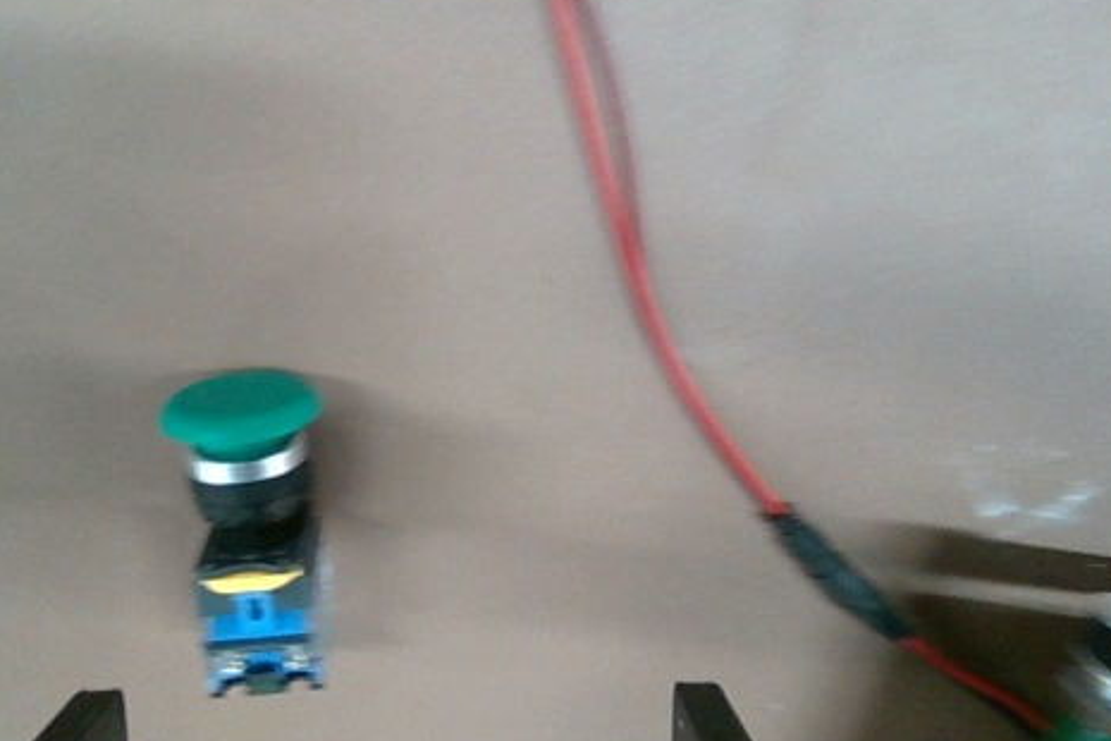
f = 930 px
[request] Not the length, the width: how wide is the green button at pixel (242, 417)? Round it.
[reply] 4 cm
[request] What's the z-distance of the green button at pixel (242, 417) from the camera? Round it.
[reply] 22 cm
